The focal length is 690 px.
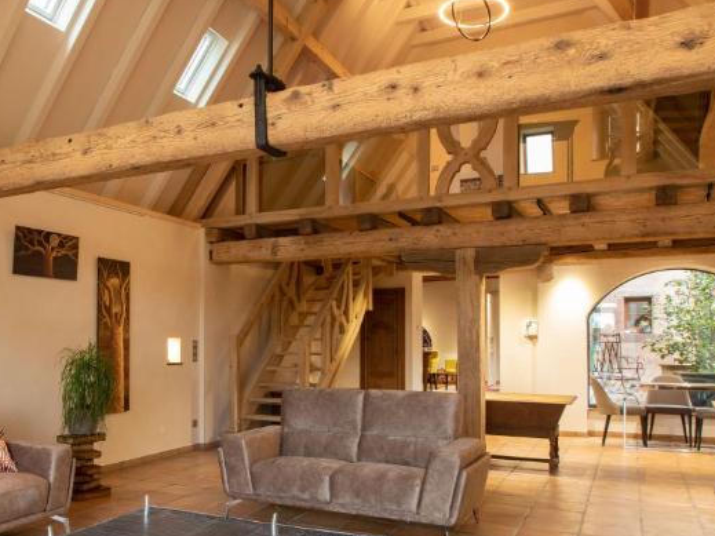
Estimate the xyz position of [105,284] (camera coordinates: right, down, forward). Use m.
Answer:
(-2.49, 0.16, 6.52)

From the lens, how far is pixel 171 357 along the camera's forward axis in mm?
7494

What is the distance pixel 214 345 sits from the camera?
8.31 m

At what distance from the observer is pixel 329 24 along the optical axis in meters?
8.02

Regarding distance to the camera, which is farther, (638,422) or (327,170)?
(638,422)

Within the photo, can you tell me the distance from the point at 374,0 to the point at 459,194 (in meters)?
3.01

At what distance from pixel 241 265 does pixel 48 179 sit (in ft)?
16.7

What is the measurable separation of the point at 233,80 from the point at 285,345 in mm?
3672

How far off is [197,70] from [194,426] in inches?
158

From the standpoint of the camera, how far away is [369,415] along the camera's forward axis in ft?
17.1

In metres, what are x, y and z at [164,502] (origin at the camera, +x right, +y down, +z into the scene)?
(-1.58, 1.91, 5.41)

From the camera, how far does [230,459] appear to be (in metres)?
4.84

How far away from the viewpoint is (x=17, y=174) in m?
4.01

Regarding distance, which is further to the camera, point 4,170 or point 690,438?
point 690,438

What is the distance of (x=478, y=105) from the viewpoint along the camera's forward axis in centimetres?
301

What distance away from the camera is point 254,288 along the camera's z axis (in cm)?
933

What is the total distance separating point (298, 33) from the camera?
278 inches

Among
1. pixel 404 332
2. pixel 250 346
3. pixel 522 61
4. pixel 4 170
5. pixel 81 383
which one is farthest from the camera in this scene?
pixel 404 332

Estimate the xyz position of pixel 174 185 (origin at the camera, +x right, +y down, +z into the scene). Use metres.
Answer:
(-2.02, -0.90, 7.36)

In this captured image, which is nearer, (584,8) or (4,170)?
(4,170)

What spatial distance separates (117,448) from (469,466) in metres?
3.80

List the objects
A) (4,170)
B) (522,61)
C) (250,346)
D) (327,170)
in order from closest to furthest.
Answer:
(522,61) → (4,170) → (327,170) → (250,346)

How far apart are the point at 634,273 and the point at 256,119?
302 inches
